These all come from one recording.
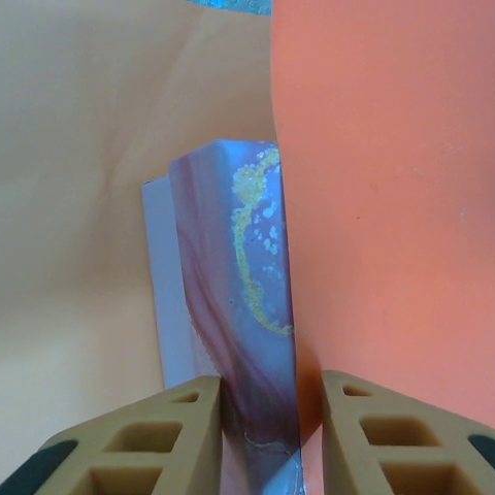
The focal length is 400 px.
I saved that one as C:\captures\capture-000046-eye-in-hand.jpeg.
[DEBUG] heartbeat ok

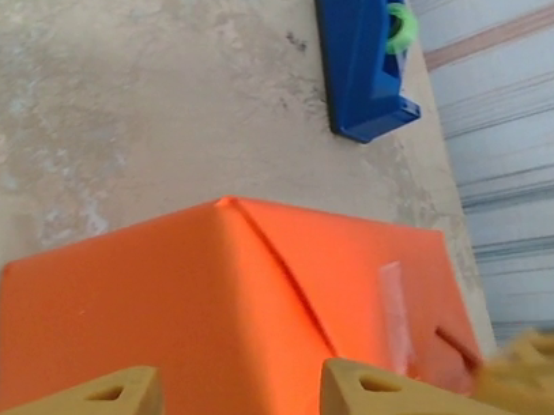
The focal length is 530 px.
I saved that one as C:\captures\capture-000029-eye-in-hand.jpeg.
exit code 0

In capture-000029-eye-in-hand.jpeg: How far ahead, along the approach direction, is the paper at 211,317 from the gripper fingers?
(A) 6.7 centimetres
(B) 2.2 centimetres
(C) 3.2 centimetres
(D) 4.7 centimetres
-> (D) 4.7 centimetres
